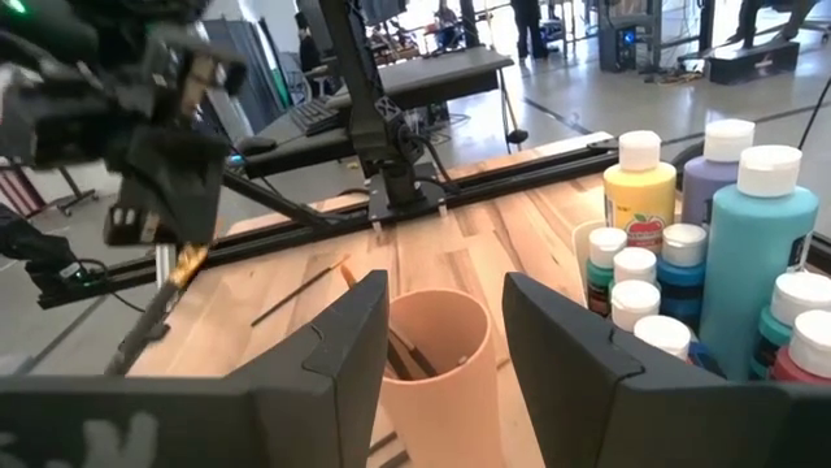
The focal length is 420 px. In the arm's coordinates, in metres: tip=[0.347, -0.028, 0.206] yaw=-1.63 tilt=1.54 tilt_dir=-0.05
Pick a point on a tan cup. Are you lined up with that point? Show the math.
Tan cup: pixel (435, 358)
Going straight down, the gripper lands: below the image
Gap right in the image ≈ -0.024 m
Gap up in the image ≈ 0.136 m
Image right, in the arm's axes = (cos(yaw), sin(yaw)) = (cos(-1.63), sin(-1.63)) = (-0.059, -0.998)
Image up, in the arm's axes = (-sin(yaw), cos(yaw)) = (0.998, -0.059)
Move = gap right × image right + gap up × image up = -0.024 × (-0.059, -0.998) + 0.136 × (0.998, -0.059) = (0.137, 0.016) m
Target = tip + move = (0.347, -0.028) + (0.137, 0.016) = (0.484, -0.012) m
Length of the move = √(0.137² + 0.016²) = 0.138 m
Lined up (within 0.02 m)? 0.138 ≥ 0.02, so no
